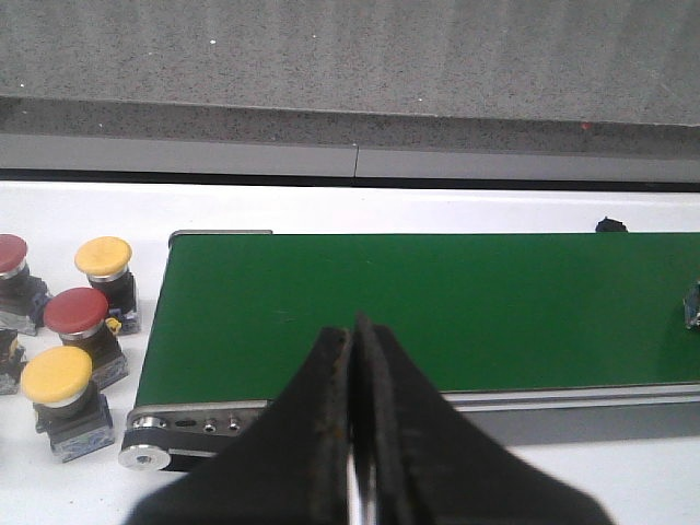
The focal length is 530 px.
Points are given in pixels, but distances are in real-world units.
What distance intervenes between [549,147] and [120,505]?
0.506m

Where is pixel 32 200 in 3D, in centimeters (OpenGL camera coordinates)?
(-31.5, 3.7, -53.5)

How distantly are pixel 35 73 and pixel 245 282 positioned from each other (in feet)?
1.107

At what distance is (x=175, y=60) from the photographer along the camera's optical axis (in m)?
0.582

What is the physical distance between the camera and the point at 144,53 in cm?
58.9

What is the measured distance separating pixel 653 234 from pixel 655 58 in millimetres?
364

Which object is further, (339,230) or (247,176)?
(247,176)

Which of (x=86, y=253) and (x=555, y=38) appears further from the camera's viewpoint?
(x=555, y=38)

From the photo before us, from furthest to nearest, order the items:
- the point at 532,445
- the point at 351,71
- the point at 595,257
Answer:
the point at 351,71, the point at 595,257, the point at 532,445

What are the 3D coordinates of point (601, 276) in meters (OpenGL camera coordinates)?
(0.195, -0.030, -0.421)

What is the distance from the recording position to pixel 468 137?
1.847ft

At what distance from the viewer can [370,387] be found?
94 mm

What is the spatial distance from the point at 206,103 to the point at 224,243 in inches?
6.94

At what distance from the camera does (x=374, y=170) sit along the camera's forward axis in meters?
0.596

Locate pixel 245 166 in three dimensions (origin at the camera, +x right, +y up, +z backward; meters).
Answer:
(-0.114, 0.077, -0.579)

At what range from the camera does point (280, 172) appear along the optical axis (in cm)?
58.8

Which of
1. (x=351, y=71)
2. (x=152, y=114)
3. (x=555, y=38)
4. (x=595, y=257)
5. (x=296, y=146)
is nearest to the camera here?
(x=595, y=257)

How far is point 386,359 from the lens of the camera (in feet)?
0.319

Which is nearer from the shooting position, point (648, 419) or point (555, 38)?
point (648, 419)

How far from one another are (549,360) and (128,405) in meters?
0.294

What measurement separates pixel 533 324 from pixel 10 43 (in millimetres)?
597

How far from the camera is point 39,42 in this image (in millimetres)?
586

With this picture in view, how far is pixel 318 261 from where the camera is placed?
40.9 cm
